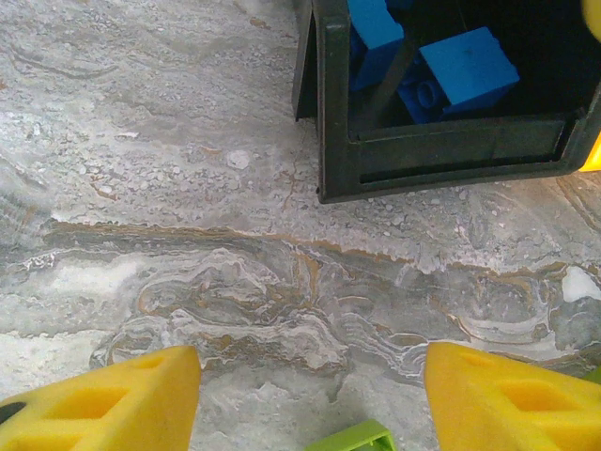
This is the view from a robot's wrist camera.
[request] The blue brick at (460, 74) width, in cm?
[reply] About 3.4cm
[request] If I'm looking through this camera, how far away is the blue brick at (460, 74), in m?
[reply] About 0.165m
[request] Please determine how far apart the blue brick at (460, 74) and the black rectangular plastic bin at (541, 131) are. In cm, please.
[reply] About 4.2cm
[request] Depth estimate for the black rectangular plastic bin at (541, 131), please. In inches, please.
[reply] About 5.9in
